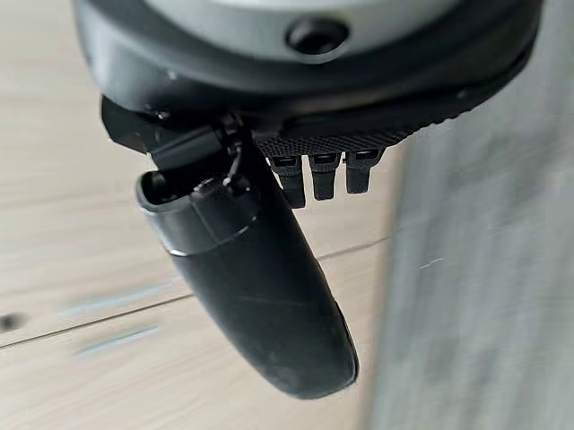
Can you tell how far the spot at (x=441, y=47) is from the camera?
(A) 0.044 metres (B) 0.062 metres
A
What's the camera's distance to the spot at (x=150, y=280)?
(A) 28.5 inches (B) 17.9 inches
B
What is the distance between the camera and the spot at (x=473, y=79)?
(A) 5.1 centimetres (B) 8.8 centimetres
A
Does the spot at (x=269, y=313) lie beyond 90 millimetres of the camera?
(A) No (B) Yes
A
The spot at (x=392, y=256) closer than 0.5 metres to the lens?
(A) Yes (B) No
B
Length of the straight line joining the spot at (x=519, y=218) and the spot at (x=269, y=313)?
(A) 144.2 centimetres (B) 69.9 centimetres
B
